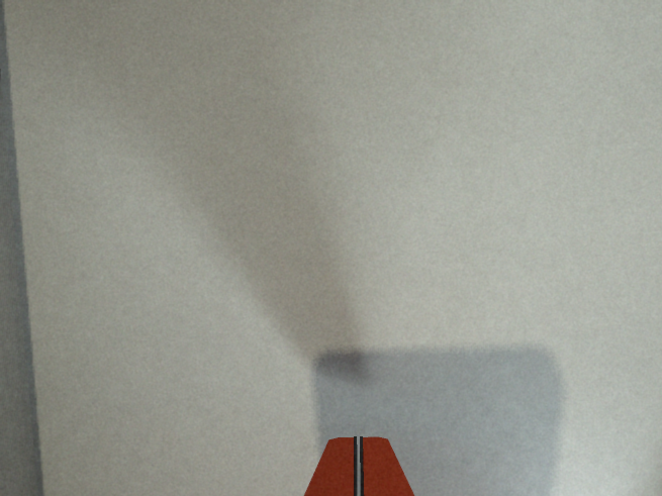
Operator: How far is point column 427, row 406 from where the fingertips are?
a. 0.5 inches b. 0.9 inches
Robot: b.
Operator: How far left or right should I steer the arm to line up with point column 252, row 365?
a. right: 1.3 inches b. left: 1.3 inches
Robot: b.
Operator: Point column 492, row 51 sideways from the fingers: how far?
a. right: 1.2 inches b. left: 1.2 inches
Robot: a.
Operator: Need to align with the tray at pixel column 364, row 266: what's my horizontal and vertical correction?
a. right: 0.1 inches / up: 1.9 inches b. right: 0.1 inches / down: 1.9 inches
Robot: a.
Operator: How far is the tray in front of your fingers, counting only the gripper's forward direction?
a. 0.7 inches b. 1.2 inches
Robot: a.
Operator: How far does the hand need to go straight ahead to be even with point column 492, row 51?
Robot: 0.7 inches
